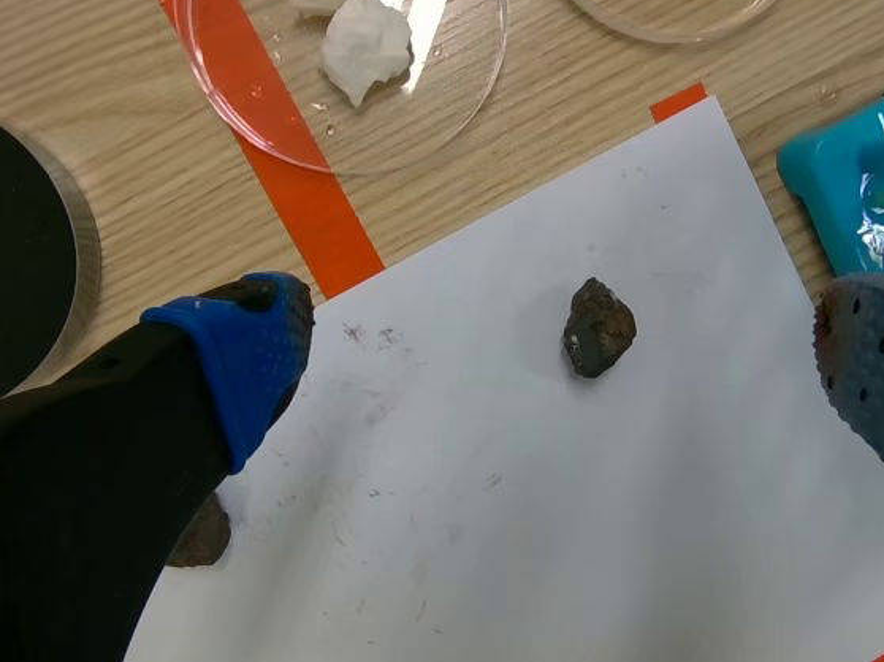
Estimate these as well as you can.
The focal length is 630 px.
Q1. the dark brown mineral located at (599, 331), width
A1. Measured across, the dark brown mineral located at (599, 331) comes to 2.2 cm.

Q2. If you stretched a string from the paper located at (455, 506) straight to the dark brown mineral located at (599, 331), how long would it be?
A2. The estimated distance from the dark brown mineral located at (599, 331) to the paper located at (455, 506) is 7.3 cm.

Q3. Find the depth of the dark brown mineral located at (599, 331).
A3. From the look of it, the dark brown mineral located at (599, 331) is 17.9 cm from the camera.

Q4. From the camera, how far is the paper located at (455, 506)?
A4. From the lens, the paper located at (455, 506) is about 19.6 cm away.

